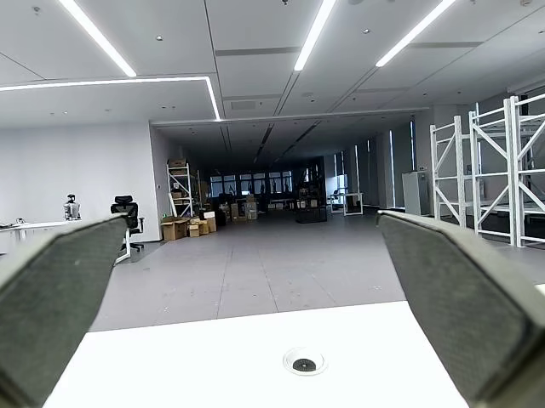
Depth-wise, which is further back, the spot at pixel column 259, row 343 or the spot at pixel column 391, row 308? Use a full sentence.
For the spot at pixel column 259, row 343 versus the spot at pixel column 391, row 308, the deeper object is the spot at pixel column 391, row 308.

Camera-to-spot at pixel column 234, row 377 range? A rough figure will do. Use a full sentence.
The depth of the spot at pixel column 234, row 377 is 35 centimetres.

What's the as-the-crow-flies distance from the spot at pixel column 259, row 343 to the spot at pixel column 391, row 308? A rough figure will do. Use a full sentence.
The distance from the spot at pixel column 259, row 343 to the spot at pixel column 391, row 308 is 26 centimetres.

